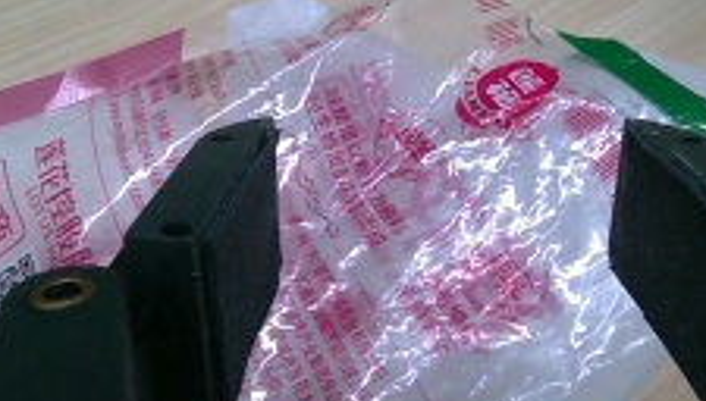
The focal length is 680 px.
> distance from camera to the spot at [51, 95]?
20 cm.
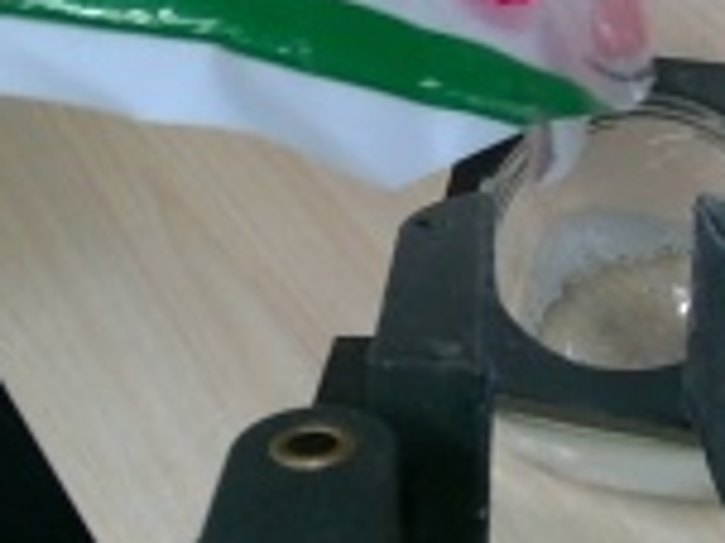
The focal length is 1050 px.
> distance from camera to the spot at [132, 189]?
33 cm.
